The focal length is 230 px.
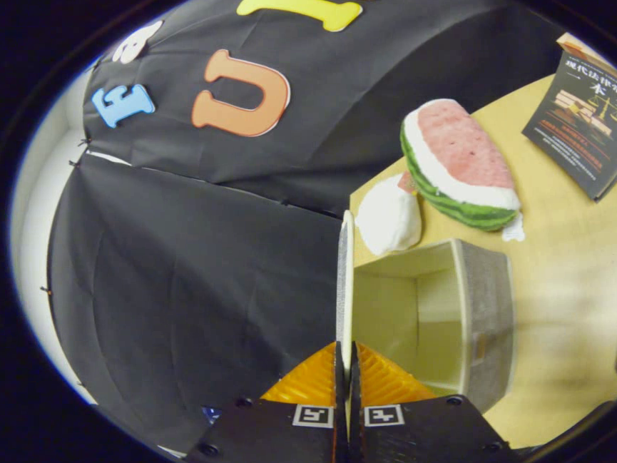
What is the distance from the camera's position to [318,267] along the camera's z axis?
39.22 inches

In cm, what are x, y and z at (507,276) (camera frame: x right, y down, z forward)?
(27.8, 7.2, 22.9)

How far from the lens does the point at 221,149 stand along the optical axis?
742 millimetres

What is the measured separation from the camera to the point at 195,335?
0.816 metres

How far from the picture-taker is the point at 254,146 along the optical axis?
714 mm

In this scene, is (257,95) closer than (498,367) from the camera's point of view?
No

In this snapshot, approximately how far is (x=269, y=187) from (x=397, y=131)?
55.0cm

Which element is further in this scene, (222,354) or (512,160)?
(222,354)

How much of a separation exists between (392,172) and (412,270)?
402mm

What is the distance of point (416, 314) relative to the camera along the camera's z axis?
0.371m

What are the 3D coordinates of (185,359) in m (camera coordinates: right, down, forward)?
(-0.613, 0.639, 0.776)

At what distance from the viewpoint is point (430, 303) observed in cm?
35.6

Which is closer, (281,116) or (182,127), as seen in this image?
(281,116)

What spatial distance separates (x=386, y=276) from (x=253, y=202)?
729 mm

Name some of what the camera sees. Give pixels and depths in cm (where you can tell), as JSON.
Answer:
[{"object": "thin lid", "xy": [344, 281]}, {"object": "watermelon toy", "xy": [458, 163], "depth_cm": 25.4}, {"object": "book", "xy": [586, 128]}, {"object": "worktop", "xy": [568, 302]}, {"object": "storage box", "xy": [454, 317], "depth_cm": 30.0}]

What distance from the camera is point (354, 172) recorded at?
2.494 feet

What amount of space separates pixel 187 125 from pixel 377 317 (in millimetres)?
865

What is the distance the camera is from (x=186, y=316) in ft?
2.691
